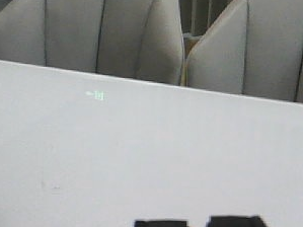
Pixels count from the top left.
Q1. Estimate the camera's range to the spot at 272,94.
A1. 1153 millimeters

Q2. Can you tell me which is farther away, the spot at 91,204 or the spot at 235,81?
A2. the spot at 235,81

Q3. How far away from the viewer does the spot at 257,59 sit?
A3. 1144 millimeters

Q4. What is the depth value of the spot at 294,61?
A4. 1141 millimeters

Q5. If you stretched a string from the spot at 257,59 straight to the spot at 91,204, how long would it be?
A5. 699 millimeters

Q6. What depth would a depth sensor at the camera report for the spot at 13,5?
A6. 1239 millimeters

